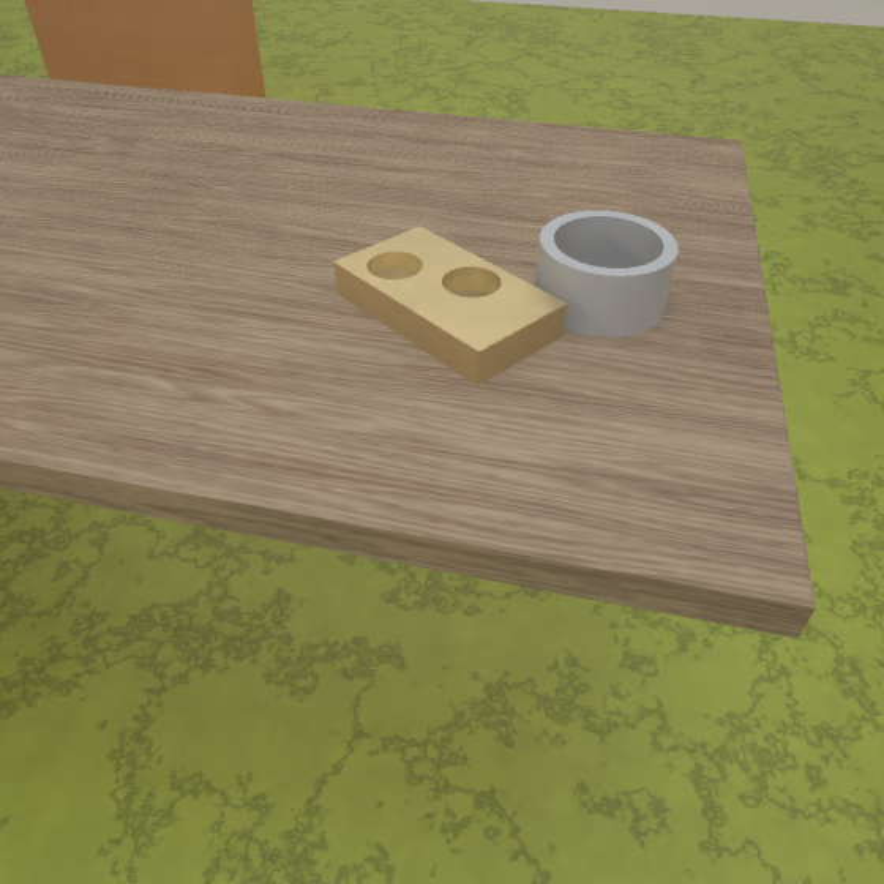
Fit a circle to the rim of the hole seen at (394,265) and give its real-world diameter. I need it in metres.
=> About 0.040 m.
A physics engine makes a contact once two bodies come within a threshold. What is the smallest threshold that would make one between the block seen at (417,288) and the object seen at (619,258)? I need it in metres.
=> About 0.007 m.
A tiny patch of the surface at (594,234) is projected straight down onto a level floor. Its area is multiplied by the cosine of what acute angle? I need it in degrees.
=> About 90°.
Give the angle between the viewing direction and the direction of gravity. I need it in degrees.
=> About 48°.
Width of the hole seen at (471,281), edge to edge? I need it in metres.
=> About 0.042 m.
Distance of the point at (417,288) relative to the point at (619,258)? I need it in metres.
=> About 0.164 m.
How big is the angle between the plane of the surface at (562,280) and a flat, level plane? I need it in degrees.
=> About 90°.
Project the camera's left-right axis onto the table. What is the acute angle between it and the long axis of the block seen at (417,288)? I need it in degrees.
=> About 48°.
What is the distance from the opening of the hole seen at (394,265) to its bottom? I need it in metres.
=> About 0.013 m.
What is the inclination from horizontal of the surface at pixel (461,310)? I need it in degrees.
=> About 0°.
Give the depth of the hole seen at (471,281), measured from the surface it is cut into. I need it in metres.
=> About 0.020 m.
